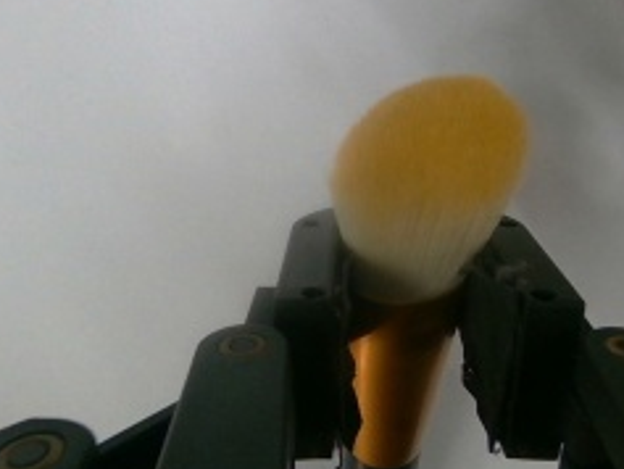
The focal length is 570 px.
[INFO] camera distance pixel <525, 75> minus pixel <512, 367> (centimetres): 6.0
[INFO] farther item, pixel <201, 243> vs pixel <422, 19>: pixel <201, 243>
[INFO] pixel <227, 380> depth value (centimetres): 6.7
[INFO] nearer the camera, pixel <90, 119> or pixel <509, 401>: pixel <509, 401>
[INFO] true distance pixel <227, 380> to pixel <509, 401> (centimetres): 3.9
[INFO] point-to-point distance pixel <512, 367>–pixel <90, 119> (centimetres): 11.9
